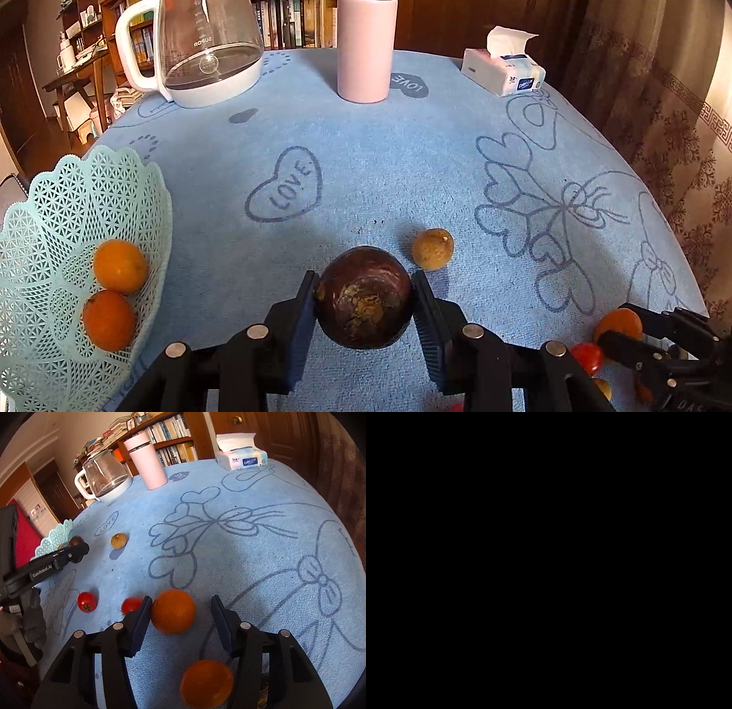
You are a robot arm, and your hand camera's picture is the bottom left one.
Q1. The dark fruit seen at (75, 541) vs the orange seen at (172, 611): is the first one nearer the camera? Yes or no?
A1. no

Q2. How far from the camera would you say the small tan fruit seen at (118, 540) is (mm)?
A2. 203 millimeters

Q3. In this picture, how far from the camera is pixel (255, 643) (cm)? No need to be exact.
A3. 6 centimeters

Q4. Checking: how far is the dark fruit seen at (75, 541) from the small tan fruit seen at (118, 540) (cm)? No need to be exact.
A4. 7 centimeters

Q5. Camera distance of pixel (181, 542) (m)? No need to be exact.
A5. 0.18 meters

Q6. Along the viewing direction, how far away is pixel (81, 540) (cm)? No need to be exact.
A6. 17 centimeters

